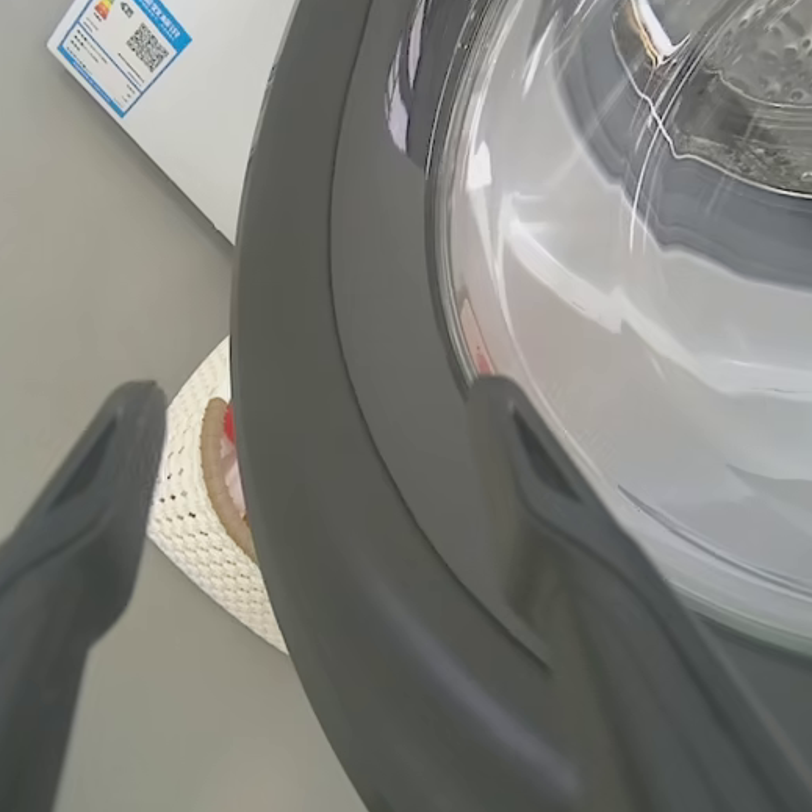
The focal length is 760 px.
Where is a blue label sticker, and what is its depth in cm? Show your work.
Position in the image: (122, 35)
Edge pixels: (85, 8), (162, 72)
Span in the image = sqrt((162 - 85)^2 + (72 - 8)^2) = 100 px
Real span ≈ 7.2 cm
Depth = focal length * real span / span in the image = 760 * 7.2 / 100 = 54.7 cm
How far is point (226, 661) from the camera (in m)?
0.557
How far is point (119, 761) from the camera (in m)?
0.487
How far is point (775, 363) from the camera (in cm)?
50.3
